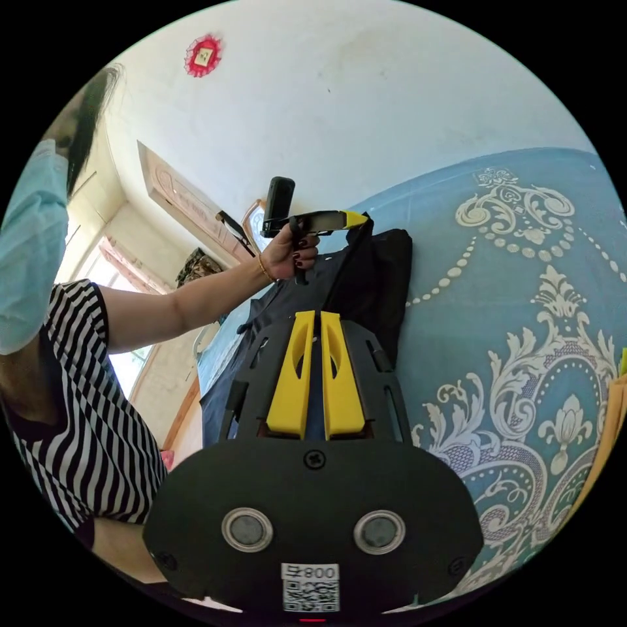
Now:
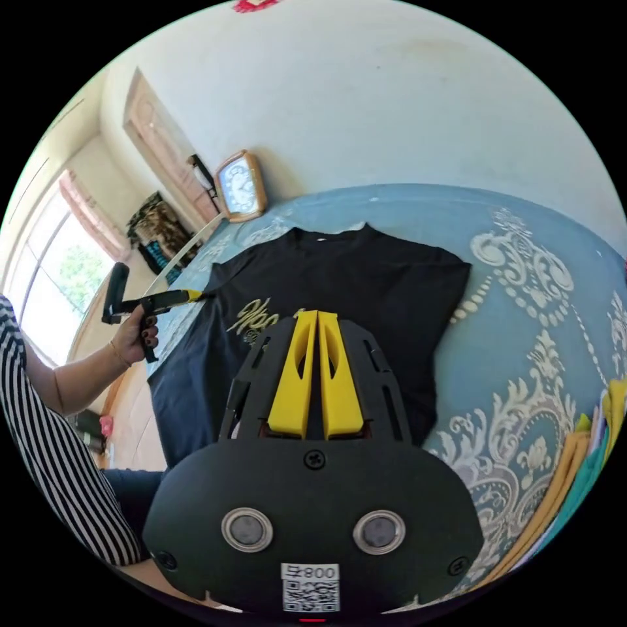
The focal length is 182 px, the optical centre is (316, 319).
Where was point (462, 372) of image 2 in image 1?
[448, 337]
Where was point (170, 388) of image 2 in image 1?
[217, 402]
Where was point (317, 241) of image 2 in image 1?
[325, 260]
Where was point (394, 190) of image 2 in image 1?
[387, 195]
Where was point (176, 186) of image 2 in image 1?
[213, 241]
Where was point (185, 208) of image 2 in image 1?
[226, 259]
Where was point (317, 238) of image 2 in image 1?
[325, 258]
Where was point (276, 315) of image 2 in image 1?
hidden
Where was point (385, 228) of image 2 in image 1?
[379, 231]
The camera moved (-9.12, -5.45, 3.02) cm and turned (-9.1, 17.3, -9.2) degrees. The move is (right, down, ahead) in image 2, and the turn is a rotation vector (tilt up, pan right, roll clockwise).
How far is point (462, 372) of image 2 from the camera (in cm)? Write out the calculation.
In image 1: (448, 337)
Lens distortion: too large to triangulate
Depth: about 17.0 cm
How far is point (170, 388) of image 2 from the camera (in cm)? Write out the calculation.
In image 1: (217, 402)
Lens distortion: too large to triangulate
Depth: about 35.7 cm
